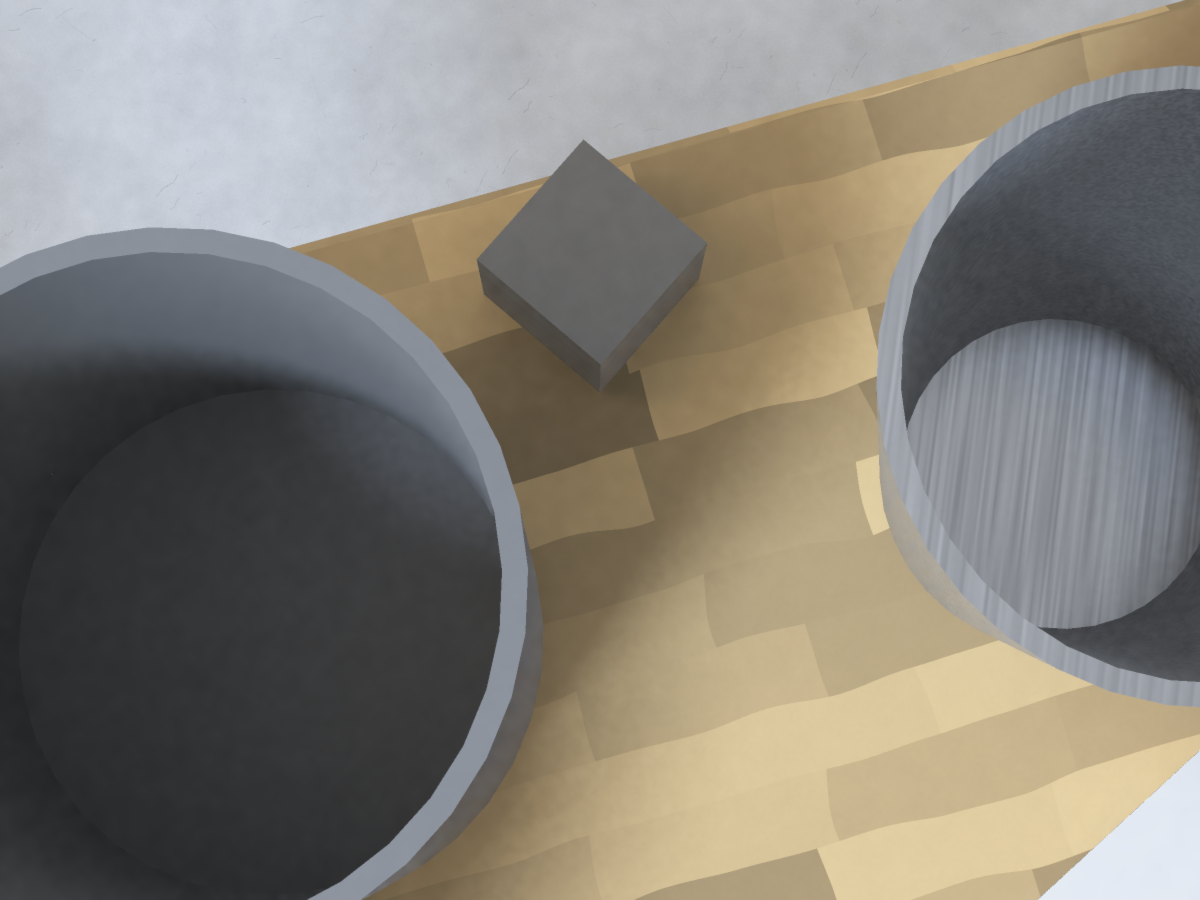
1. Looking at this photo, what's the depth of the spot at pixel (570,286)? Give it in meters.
0.336m
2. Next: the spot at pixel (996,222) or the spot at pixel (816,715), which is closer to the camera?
The spot at pixel (996,222)
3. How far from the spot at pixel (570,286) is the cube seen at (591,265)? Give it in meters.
0.005m
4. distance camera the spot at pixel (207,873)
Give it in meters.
0.343m
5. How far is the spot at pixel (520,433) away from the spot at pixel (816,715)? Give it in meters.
0.065m
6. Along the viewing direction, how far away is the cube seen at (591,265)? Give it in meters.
0.336m
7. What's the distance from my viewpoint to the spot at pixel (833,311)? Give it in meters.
0.361m
